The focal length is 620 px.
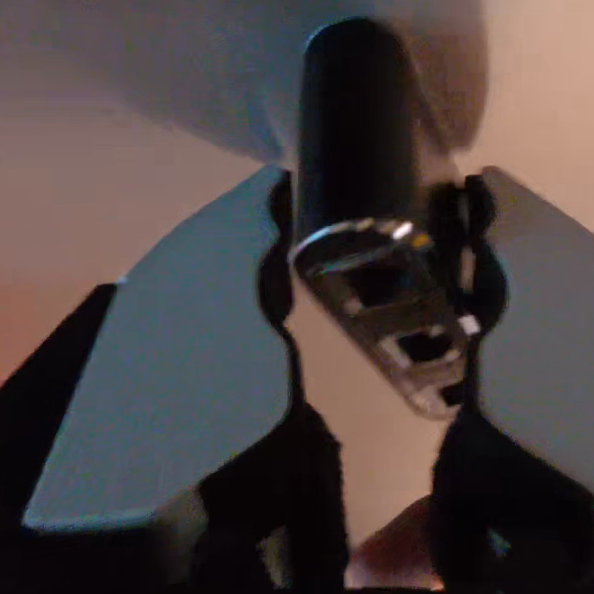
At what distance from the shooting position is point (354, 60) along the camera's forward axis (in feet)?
0.345

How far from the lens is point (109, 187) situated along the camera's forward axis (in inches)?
6.09

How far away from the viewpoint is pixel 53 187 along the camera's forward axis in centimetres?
15.5

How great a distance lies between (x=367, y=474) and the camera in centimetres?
33.5
